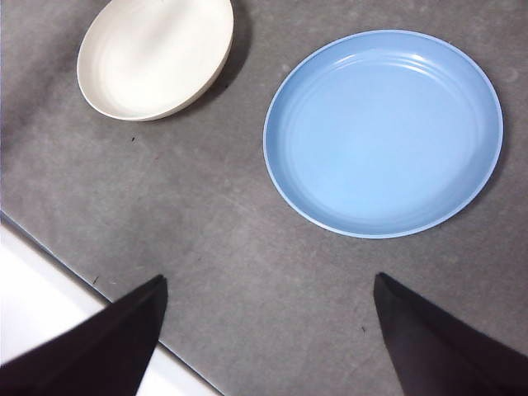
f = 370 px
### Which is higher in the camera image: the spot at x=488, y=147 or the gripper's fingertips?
The spot at x=488, y=147

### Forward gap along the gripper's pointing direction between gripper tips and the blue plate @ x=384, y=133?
9.4 in

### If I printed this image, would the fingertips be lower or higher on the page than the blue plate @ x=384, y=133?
Lower

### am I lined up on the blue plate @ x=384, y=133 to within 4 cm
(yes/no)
No

